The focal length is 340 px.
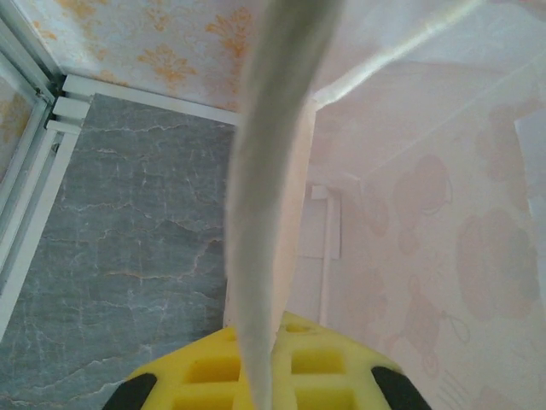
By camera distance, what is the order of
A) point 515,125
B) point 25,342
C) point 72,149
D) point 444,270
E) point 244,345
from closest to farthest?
point 244,345
point 515,125
point 444,270
point 25,342
point 72,149

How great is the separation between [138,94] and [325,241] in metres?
0.259

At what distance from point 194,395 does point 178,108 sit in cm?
35.3

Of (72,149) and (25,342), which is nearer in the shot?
(25,342)

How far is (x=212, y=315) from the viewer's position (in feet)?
1.042

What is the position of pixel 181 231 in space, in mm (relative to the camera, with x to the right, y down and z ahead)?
(-87, 25, 335)

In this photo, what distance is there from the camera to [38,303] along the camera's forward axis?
0.300 meters

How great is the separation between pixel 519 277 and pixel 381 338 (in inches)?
5.21

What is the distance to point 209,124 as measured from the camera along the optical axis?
0.370 meters

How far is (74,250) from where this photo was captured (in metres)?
0.315

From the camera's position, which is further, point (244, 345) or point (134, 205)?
point (134, 205)

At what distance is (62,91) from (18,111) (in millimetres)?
50

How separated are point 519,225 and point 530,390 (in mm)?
69

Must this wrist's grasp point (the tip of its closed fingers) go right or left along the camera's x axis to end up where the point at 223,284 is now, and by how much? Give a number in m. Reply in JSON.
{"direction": "left", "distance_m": 0.045}

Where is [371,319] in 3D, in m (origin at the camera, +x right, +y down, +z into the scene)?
(0.086, 0.094, 0.279)

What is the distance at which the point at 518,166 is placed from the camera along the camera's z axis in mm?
154

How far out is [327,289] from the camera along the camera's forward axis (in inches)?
13.37

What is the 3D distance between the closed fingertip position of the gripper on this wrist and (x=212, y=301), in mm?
241

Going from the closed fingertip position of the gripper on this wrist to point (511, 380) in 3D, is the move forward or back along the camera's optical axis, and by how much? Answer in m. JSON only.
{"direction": "forward", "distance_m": 0.054}

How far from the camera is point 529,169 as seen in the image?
14.8cm

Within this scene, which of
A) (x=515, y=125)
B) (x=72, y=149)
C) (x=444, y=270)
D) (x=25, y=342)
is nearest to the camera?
(x=515, y=125)

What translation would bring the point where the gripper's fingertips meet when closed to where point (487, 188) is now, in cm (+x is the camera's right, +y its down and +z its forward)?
(11.2, -4.4, 7.8)

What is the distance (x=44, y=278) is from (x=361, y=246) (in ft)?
0.967

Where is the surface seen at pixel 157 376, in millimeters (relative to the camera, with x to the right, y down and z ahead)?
(-20, 31, 61)

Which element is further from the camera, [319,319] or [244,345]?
[319,319]

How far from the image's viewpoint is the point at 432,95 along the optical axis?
0.609 ft

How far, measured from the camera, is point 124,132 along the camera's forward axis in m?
0.353
